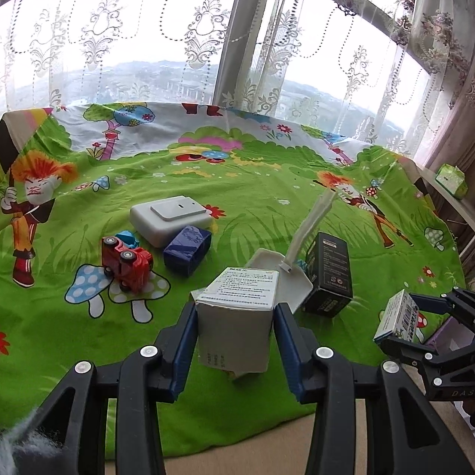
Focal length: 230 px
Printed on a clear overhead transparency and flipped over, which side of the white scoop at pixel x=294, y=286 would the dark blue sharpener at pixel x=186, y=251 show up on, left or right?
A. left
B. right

B. right

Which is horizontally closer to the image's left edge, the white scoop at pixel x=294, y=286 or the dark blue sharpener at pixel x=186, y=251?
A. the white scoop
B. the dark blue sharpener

B. the dark blue sharpener

